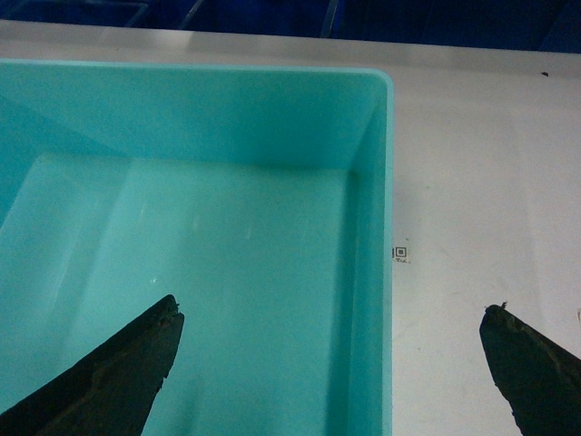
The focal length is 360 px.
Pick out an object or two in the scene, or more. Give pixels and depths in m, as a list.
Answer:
- small square tag [399,253]: 0.270 m
- bin [388,273]: 0.162 m

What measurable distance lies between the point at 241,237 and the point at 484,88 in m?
0.26

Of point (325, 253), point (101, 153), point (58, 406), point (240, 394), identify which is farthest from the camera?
point (101, 153)

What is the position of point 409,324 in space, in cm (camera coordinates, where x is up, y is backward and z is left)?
(-6.8, -24.8, -7.7)

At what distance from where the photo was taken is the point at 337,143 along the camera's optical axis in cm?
27.4

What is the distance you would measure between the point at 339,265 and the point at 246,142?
12.1 centimetres

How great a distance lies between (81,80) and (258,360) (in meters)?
0.23

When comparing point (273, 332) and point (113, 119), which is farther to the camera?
point (113, 119)

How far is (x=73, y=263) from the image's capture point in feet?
0.93

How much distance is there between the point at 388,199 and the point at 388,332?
6.4 cm

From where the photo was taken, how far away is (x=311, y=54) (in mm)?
368

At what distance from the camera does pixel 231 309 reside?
0.853ft

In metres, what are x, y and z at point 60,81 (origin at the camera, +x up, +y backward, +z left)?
(0.101, -0.252, 0.165)

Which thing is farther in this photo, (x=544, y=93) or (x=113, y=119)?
(x=544, y=93)

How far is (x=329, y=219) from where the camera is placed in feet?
0.94

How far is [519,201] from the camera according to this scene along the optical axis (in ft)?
0.94

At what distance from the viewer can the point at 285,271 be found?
0.885ft

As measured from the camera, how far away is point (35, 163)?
0.32m
